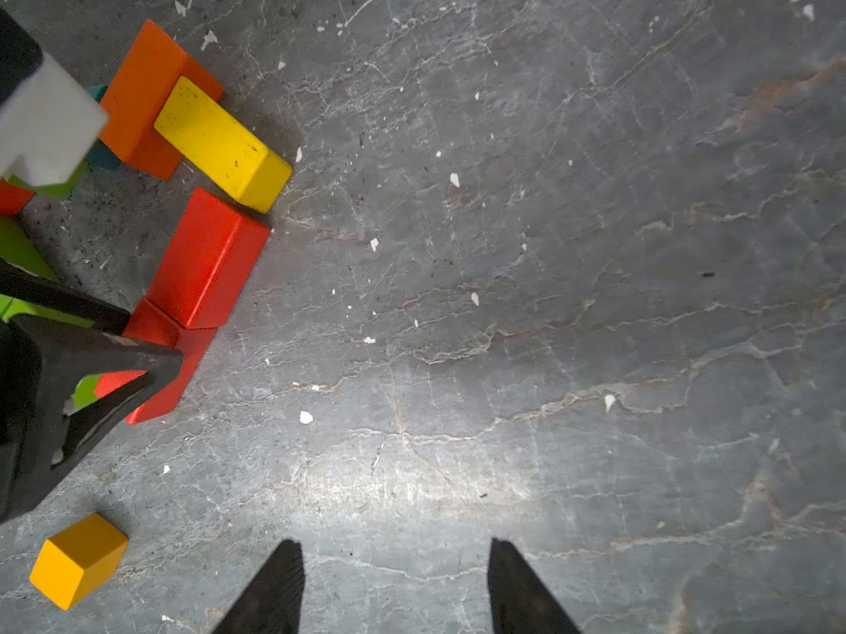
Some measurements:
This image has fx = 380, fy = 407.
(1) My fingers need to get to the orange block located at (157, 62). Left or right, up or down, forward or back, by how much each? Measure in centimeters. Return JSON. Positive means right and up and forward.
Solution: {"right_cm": -12.1, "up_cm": 11.8, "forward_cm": 15.8}
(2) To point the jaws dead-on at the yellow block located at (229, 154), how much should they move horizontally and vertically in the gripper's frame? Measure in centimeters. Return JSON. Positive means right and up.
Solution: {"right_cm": -8.4, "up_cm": 8.1}
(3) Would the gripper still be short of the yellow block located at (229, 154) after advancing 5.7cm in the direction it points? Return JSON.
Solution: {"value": true}
